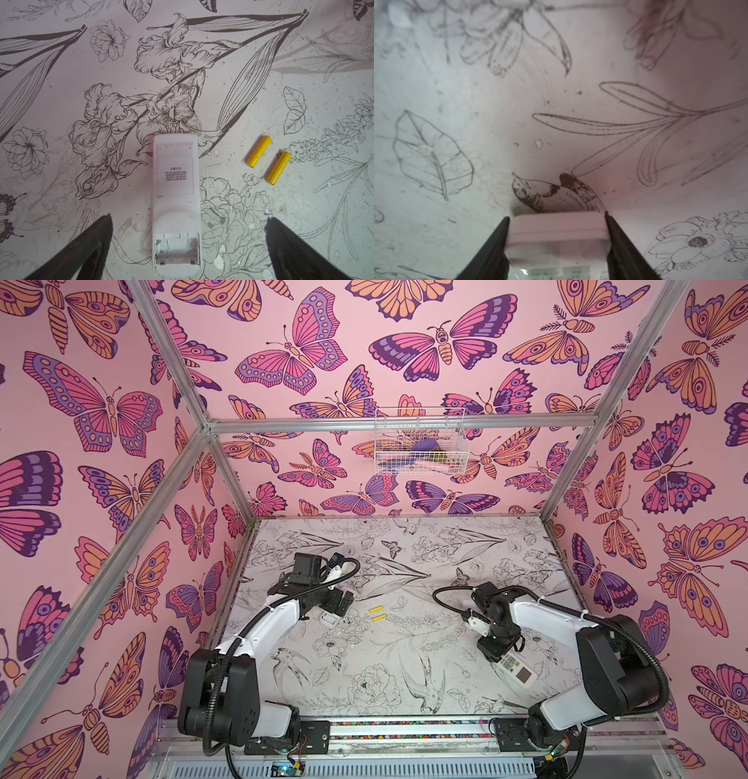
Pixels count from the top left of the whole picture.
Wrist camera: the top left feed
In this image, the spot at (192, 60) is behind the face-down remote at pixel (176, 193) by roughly 0.042 m.
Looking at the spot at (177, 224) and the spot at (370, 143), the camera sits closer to the spot at (177, 224).
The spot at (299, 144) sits 0.209 m from the camera.
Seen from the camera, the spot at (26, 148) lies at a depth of 0.205 m.
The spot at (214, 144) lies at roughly 0.209 m from the camera.
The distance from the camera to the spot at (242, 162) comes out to 0.205 m.
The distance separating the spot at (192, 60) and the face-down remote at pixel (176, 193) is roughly 0.174 m.
